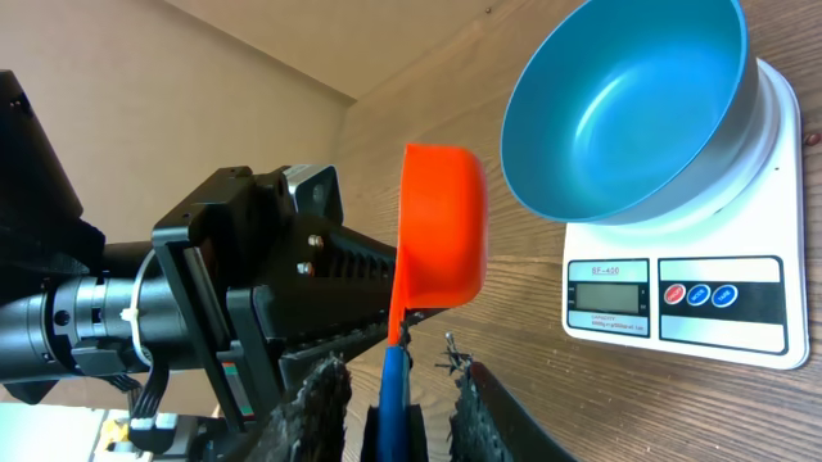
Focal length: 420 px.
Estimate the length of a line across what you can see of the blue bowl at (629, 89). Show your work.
Physical size ≈ 16.1 cm
Edge pixels: (506, 111), (750, 111)
Size in pixels = 750 - 506 = 244 px
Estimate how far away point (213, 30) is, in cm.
82.3
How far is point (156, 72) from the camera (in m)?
0.765
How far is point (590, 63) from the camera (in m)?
0.330
